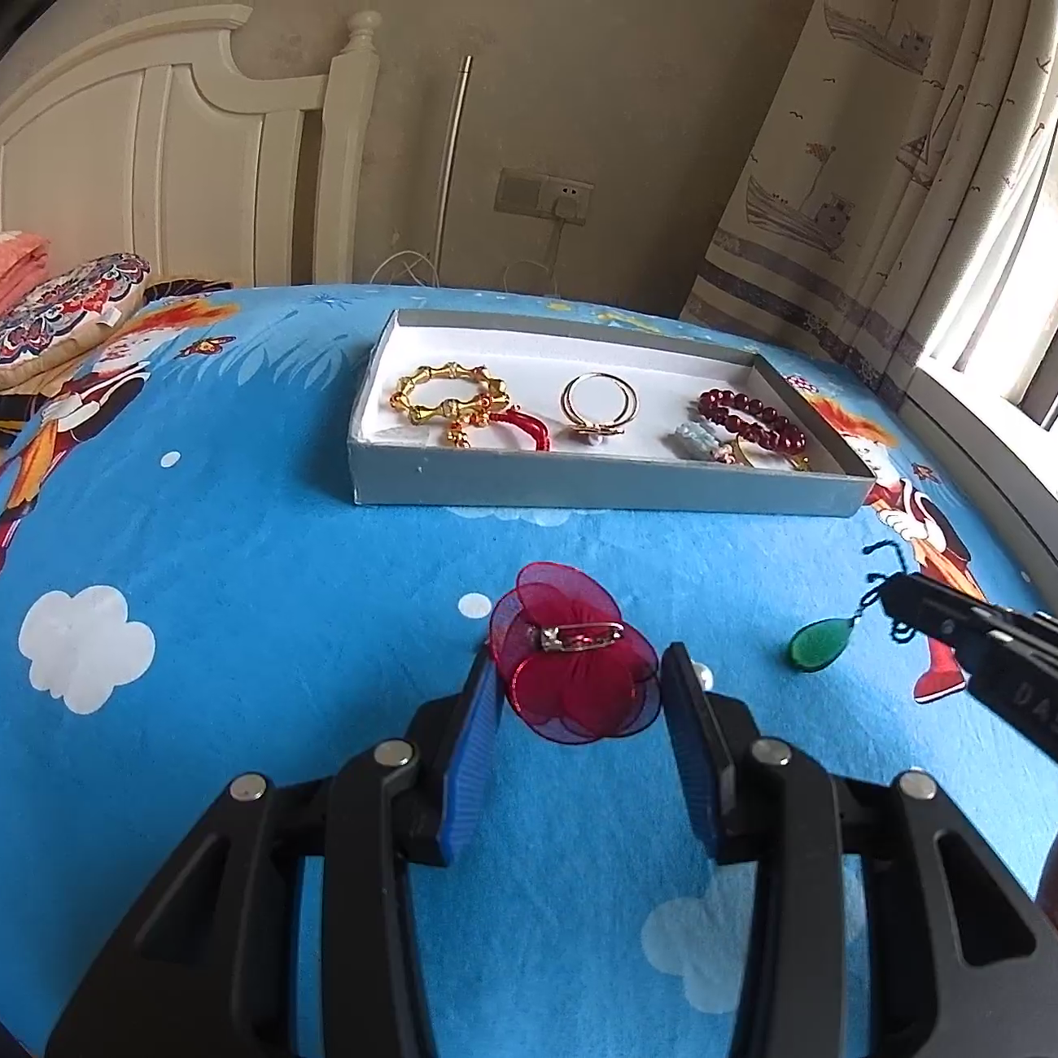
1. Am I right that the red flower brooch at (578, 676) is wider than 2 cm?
yes
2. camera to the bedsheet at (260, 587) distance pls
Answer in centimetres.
16.5
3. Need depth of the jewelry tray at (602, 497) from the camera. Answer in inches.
9.2
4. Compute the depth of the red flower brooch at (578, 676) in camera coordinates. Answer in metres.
0.115
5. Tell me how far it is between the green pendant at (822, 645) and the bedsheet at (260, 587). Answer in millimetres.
225
